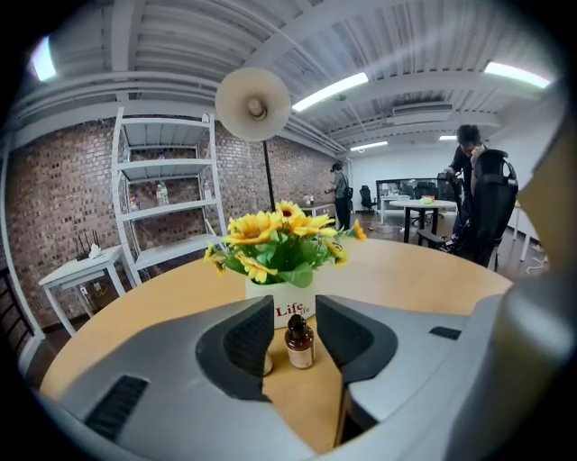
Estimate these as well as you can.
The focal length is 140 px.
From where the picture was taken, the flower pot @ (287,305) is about 0.18 m away.
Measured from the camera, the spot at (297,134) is 3.20 m away.
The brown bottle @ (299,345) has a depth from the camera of 0.11 m.
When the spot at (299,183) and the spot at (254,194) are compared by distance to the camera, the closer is the spot at (254,194).
